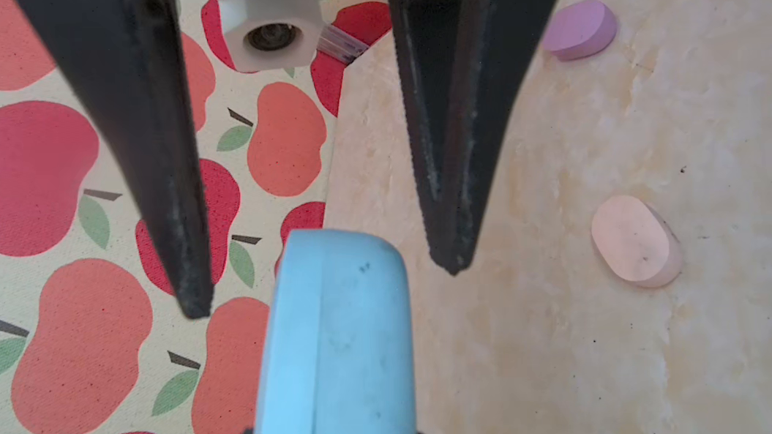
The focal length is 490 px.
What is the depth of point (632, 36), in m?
0.40
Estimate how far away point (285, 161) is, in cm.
79.2
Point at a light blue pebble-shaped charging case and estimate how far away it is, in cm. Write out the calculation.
Position in the image: (336, 408)
Endpoints: (256, 410), (414, 410)
Size in the image = 414 − 256 = 158 px
Real size ≈ 2.7 cm
Distance from the camera = focal length × real size / size in the image = 490 × 2.7 / 158 = 8.4 cm
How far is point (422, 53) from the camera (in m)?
0.10
